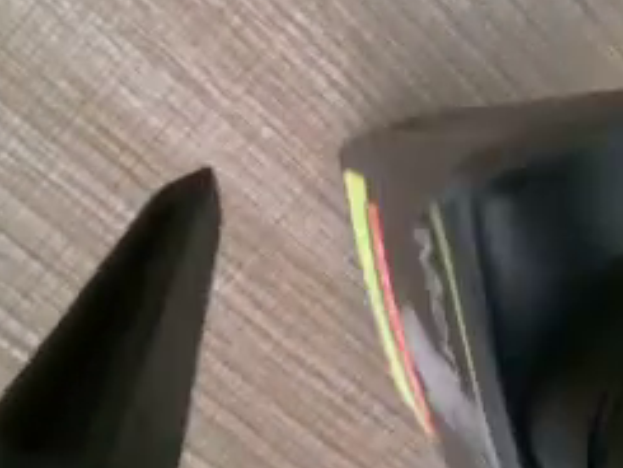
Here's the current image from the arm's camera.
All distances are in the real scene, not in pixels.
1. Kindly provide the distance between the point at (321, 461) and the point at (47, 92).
10.2 centimetres
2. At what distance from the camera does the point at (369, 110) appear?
17.8 centimetres
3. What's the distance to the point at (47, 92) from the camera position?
17.6 centimetres
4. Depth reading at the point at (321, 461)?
19.6 centimetres
